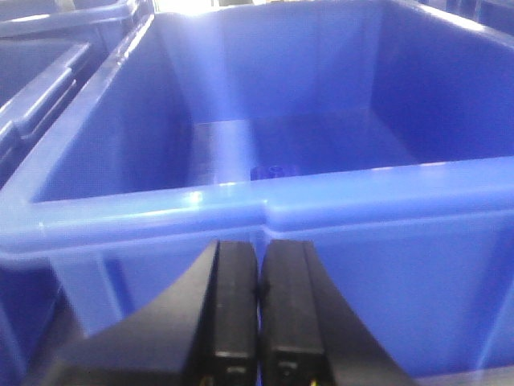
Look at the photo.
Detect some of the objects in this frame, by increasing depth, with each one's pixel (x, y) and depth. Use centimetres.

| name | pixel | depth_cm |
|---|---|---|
| blue plastic bin | [38, 79] | 34.0 |
| small blue object | [274, 171] | 34.9 |
| blue plastic bin | [379, 134] | 55.5 |

